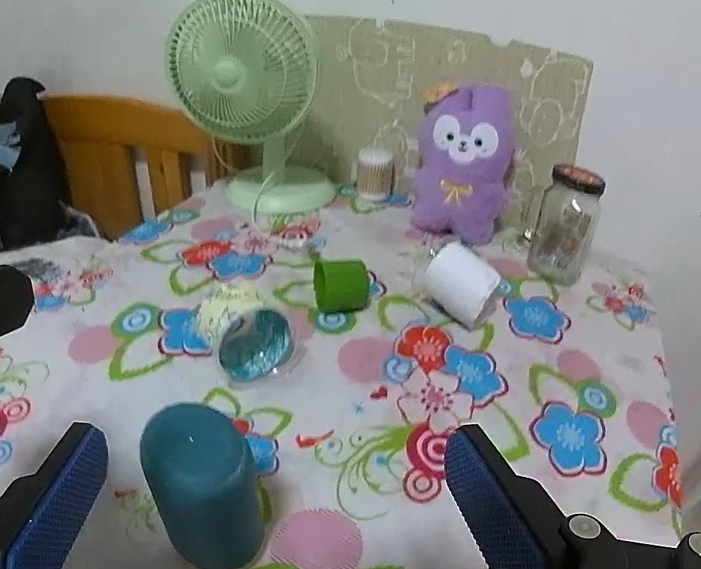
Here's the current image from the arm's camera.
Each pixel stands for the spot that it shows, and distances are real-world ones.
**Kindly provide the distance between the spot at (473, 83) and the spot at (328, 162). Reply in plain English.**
I get 288 millimeters.

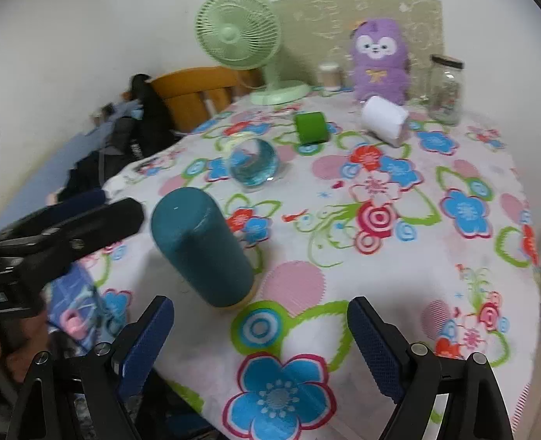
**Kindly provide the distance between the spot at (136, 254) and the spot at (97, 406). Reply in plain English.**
I get 296 millimeters.

